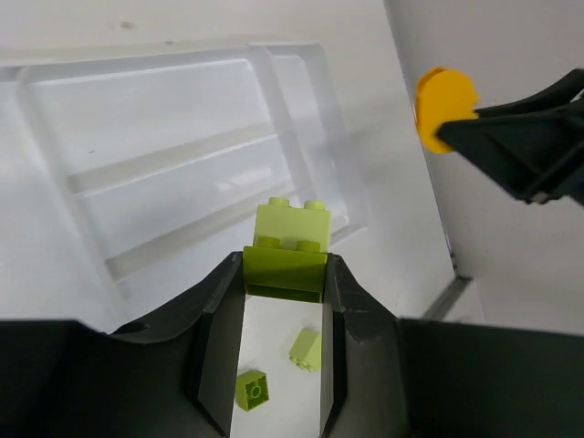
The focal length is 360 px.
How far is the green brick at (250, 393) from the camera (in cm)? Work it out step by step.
True size ~ 3.9 cm
Edges: (248, 372), (253, 408)
Size in the image = sqrt((253 - 248)**2 + (408 - 372)**2) = 36 px
Distance from the camera = focal length * true size / size in the image = 360 * 3.9 / 36 = 39.0 cm
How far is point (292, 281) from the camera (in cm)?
13.7
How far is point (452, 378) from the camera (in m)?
0.031
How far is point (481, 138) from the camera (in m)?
0.269
